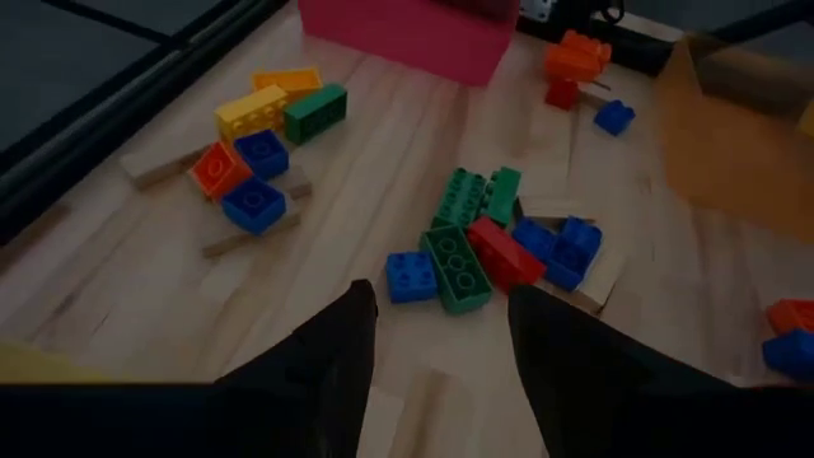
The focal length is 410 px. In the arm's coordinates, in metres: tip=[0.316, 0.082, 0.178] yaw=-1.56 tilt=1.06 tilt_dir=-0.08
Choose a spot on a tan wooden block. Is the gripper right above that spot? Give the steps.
Tan wooden block: pixel (547, 210)
Going straight down, the gripper lands at: (378, 457)
Error right in the picture ≈ 0.138 m
Error up in the picture ≈ 0.198 m
Picture right, in the arm's axes = (cos(yaw), sin(yaw)) = (cos(-1.56), sin(-1.56)) = (0.011, -1.000)
Picture up, in the arm's axes = (-sin(yaw), cos(yaw)) = (1.000, 0.011)
Move = error right · picture right + error up · picture up = 0.138 · (0.011, -1.000) + 0.198 · (1.000, 0.011) = (0.200, -0.136) m
Goal = tip + move = (0.316, 0.082) + (0.200, -0.136) = (0.516, -0.054) m
Distance to move = √(0.200² + (-0.136)²) = 0.242 m
Lined up (within 0.02 m)? 0.242 ≥ 0.02, so no
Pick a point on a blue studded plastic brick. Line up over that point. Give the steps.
Blue studded plastic brick: pixel (252, 204)
Going straight down, the gripper lands at: (378, 457)
Error right in the picture ≈ -0.104 m
Error up in the picture ≈ 0.154 m
Picture right, in the arm's axes = (cos(yaw), sin(yaw)) = (cos(-1.56), sin(-1.56)) = (0.011, -1.000)
Picture up, in the arm's axes = (-sin(yaw), cos(yaw)) = (1.000, 0.011)
Move = error right · picture right + error up · picture up = -0.104 · (0.011, -1.000) + 0.154 · (1.000, 0.011) = (0.153, 0.106) m
Goal = tip + move = (0.316, 0.082) + (0.153, 0.106) = (0.469, 0.188) m
Distance to move = √(0.153² + 0.106²) = 0.186 m
Lined up to begin with (within 0.02 m)? 0.186 ≥ 0.02, so no
